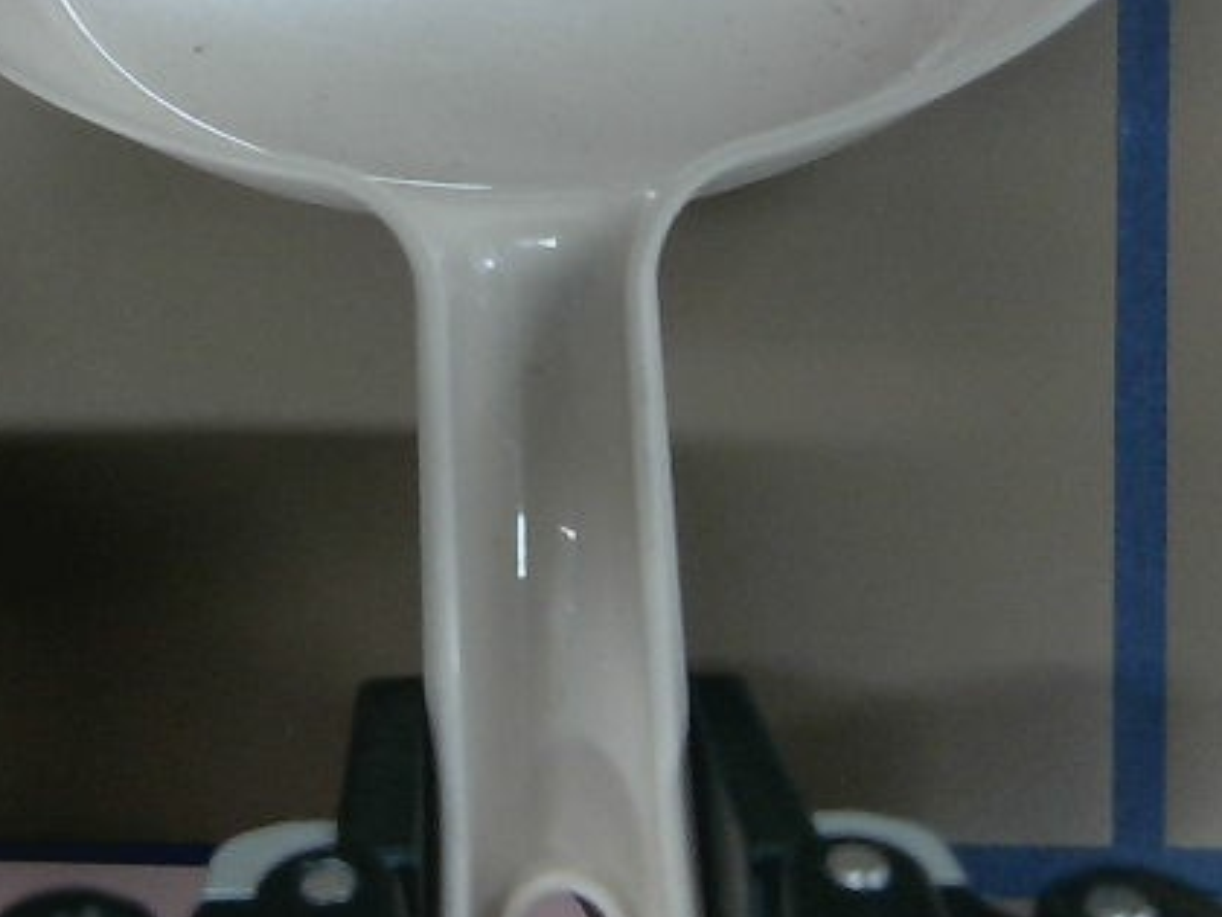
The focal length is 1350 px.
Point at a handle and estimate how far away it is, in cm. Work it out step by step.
Pixel: (545, 464)
Edges: (524, 200), (551, 892)
Size in the image = sqrt((551 - 524)**2 + (892 - 200)**2) = 693 px
Real size ~ 8.0 cm
Depth = focal length * real size / size in the image = 1350 * 8.0 / 693 = 15.6 cm
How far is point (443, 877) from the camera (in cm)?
13.5
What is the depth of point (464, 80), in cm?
23.9
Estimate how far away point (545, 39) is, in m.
0.24
